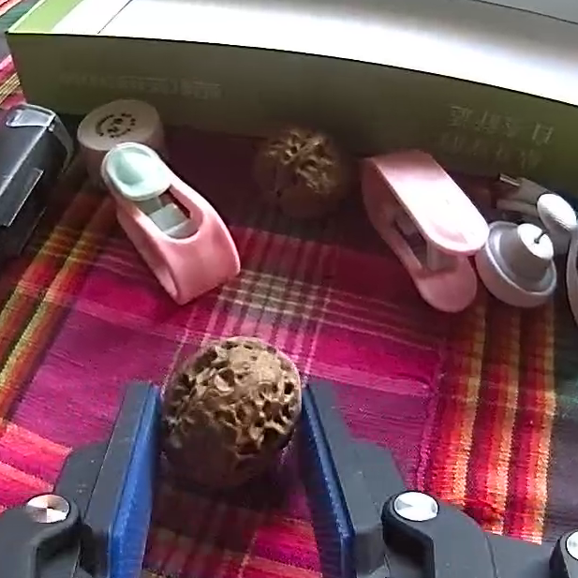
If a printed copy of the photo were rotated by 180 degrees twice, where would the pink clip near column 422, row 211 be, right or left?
right
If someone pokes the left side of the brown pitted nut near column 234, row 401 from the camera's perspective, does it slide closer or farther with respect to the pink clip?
closer
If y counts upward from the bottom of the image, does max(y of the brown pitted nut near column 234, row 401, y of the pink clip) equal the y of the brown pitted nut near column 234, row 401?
no
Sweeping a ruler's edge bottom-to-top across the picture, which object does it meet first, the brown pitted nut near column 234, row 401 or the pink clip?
the brown pitted nut
